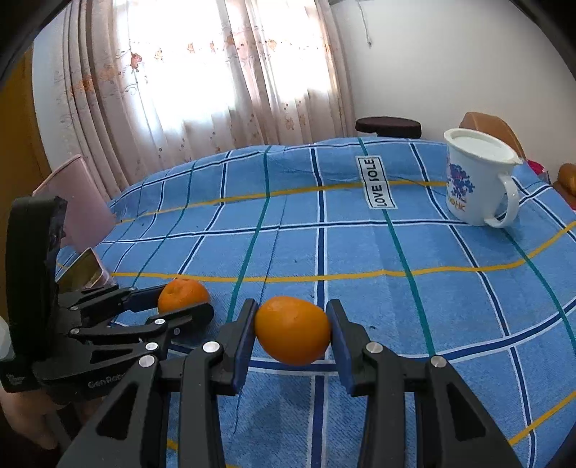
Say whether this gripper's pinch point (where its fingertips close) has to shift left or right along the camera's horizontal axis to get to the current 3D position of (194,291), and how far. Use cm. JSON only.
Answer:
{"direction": "left", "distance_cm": 7.6}

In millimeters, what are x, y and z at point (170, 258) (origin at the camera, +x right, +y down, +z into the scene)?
(-153, 13, 253)

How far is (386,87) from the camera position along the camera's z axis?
164.0 cm

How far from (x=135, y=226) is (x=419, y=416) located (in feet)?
1.60

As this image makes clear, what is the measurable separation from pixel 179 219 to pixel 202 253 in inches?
5.22

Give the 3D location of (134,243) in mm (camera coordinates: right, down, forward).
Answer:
(-268, -7, 311)

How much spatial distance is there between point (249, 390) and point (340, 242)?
0.16 m

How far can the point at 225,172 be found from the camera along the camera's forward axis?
345 mm

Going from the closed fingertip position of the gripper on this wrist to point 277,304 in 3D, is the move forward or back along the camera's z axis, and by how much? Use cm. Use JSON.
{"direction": "back", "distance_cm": 2.6}

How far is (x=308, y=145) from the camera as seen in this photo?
315mm

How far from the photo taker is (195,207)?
0.35 meters

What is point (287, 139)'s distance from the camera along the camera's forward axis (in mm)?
1512

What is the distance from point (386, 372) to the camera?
0.06 m

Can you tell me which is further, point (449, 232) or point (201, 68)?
point (201, 68)

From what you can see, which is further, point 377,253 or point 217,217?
point 217,217

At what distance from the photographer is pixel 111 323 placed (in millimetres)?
182

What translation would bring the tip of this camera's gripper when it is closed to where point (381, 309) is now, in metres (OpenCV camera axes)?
(0.065, 0.009, 0.018)

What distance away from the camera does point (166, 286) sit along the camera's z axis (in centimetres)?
16.4

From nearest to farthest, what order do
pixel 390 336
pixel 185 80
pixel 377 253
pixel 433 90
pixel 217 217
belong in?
pixel 390 336 < pixel 377 253 < pixel 217 217 < pixel 185 80 < pixel 433 90

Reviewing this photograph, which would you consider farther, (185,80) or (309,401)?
(185,80)

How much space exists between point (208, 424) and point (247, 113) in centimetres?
145.4

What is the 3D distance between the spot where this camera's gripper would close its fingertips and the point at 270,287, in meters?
0.06

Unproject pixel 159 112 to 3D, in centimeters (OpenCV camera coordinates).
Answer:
(-66.4, -68.6, 81.8)

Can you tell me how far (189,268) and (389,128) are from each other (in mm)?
1867

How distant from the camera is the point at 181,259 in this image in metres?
0.25

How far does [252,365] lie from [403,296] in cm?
12.2

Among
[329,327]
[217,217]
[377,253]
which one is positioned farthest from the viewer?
[217,217]
